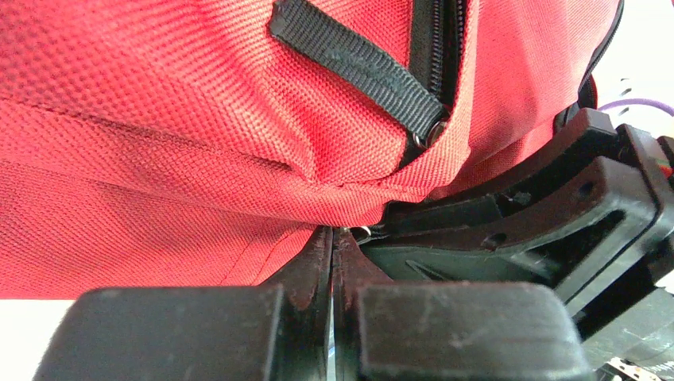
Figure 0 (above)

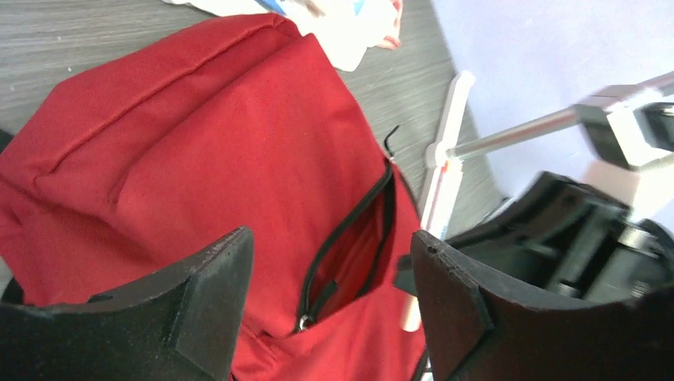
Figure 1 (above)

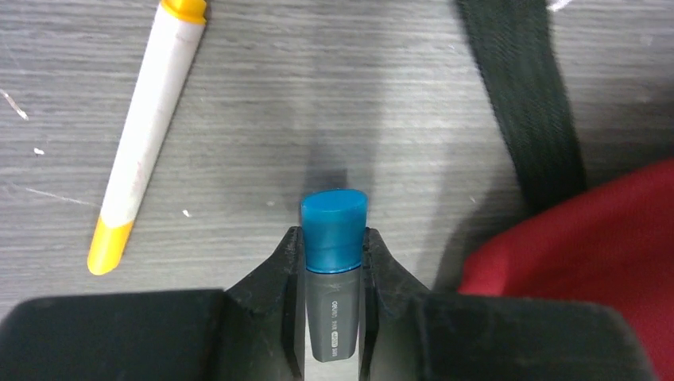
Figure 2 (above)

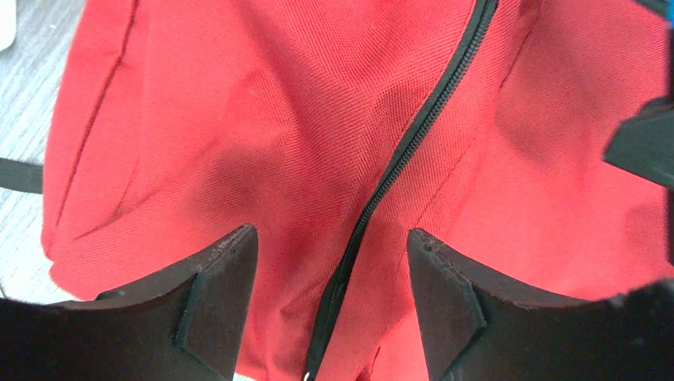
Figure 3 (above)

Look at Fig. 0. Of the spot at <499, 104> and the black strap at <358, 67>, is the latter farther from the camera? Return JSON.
{"result": false}
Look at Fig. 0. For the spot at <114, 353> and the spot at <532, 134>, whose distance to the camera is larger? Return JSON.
{"result": "spot at <532, 134>"}
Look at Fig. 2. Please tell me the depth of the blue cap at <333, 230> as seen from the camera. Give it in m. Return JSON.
{"result_m": 0.130}
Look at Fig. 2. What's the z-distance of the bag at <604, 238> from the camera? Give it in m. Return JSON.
{"result_m": 0.127}
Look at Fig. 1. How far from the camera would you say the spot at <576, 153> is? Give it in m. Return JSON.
{"result_m": 0.575}
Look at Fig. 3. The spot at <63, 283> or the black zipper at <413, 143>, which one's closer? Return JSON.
{"result": "black zipper at <413, 143>"}
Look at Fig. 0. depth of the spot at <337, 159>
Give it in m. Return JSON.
{"result_m": 0.108}
